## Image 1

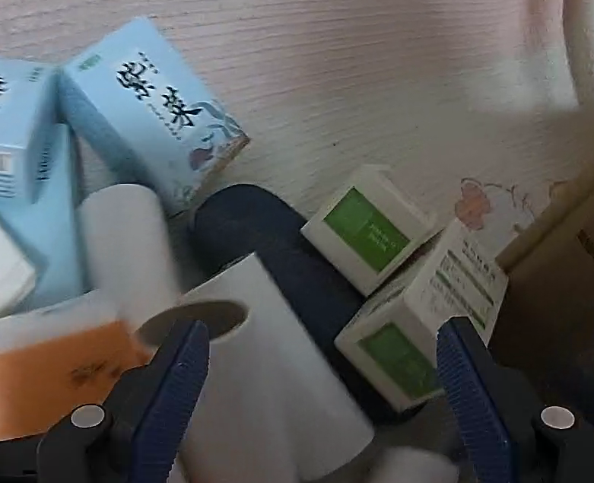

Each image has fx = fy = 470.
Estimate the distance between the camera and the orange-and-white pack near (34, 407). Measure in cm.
12
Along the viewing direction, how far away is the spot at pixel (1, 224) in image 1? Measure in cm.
19
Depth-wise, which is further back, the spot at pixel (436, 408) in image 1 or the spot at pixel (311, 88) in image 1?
spot at pixel (311, 88) in image 1
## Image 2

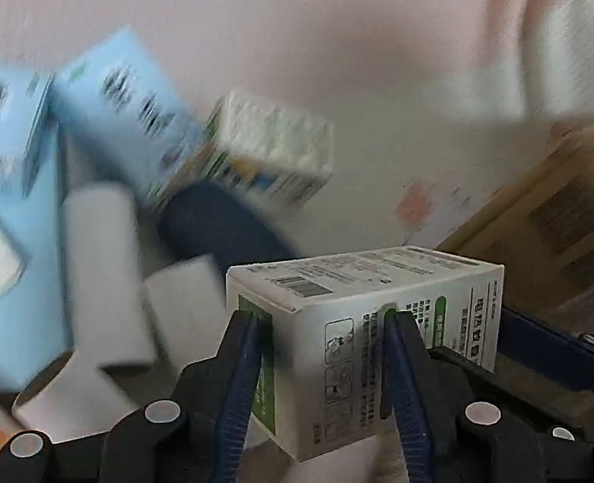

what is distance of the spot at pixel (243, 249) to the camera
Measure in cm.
27
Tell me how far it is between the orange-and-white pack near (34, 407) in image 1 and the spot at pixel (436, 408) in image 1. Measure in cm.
21
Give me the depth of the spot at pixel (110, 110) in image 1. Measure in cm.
22
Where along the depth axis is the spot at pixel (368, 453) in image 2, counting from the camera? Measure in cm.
24
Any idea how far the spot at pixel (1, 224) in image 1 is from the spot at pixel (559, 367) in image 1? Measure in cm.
29
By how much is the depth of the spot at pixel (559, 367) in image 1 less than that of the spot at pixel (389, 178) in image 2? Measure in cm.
18
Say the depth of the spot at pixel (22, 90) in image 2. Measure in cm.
21
